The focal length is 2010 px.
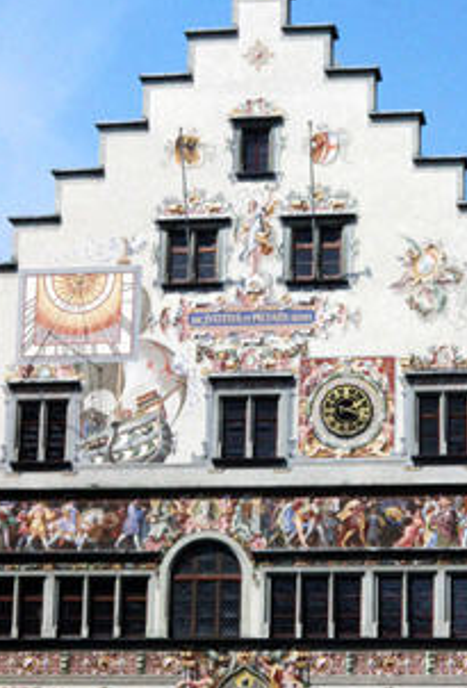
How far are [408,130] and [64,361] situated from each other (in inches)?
328

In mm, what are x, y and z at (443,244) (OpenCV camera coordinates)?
(4145, -1960, 39708)

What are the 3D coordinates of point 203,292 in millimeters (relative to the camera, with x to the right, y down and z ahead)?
(-593, -1026, 40229)

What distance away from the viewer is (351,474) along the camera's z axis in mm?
38630

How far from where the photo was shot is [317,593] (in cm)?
3834

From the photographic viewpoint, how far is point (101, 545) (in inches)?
1545

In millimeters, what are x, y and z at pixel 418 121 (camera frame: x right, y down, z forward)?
(3719, -4476, 40474)

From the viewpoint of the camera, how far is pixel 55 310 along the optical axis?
4071cm

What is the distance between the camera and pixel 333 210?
132 feet

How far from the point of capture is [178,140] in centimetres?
4128

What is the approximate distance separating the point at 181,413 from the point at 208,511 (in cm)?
206

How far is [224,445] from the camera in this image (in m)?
39.4

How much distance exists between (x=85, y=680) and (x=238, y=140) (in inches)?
444

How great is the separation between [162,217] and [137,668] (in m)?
9.10

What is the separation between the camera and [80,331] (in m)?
40.4

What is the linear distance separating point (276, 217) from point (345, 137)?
2.15 m

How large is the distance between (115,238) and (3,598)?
7.60 meters

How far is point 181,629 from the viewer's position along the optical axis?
38757 millimetres
